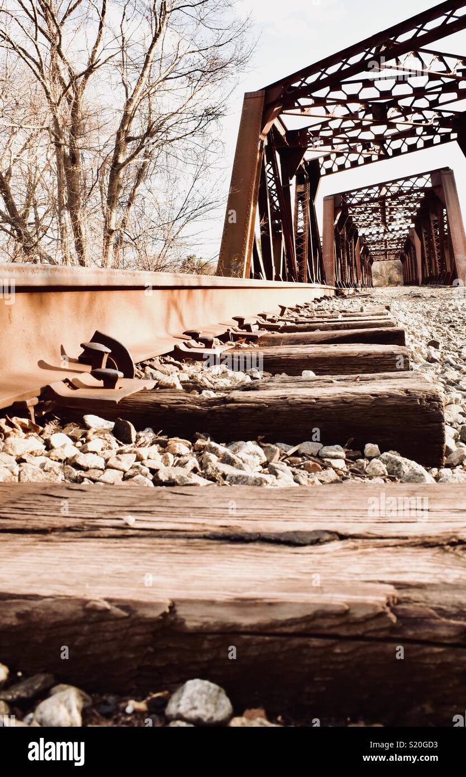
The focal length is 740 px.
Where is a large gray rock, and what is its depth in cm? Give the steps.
Position in the image: (199, 704)
Endpoints: (169, 701), (232, 707)
Apparent span = √((232 - 169)² + (707 - 701)²) = 63 px
True span ≈ 4.8 cm
Distance = focal length × true span / apparent span = 740 × 4.8 / 63 = 56.4 cm
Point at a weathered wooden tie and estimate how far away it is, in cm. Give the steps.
Position in the image: (298, 412)
Endpoints: (59, 410), (441, 416)
Apparent span = √((441 - 59)² + (416 - 410)²) = 382 px
True span ≈ 54.8 cm
Distance = focal length × true span / apparent span = 740 × 54.8 / 382 = 106.2 cm
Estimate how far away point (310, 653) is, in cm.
56.4
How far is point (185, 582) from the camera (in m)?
0.60
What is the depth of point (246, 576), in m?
0.60
